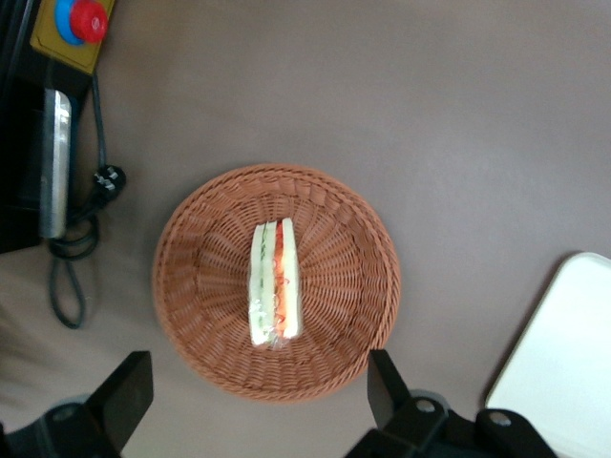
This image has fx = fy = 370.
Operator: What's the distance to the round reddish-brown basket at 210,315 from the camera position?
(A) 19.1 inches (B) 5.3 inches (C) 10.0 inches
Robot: (A)
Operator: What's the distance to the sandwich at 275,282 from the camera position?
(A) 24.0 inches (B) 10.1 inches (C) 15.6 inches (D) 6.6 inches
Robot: (C)
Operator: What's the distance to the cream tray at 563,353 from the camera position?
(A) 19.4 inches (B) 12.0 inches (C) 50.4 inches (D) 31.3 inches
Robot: (A)
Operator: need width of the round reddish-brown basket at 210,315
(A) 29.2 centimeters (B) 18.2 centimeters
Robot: (A)
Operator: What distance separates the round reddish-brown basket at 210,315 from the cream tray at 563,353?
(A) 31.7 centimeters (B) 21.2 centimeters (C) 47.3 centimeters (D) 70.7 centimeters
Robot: (C)
